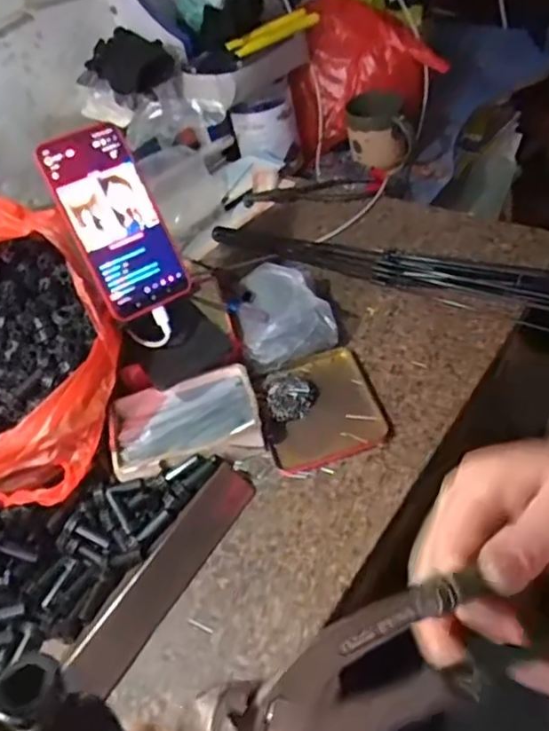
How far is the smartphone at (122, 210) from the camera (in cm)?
57.0
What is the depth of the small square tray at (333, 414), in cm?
60.0
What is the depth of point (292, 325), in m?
0.64
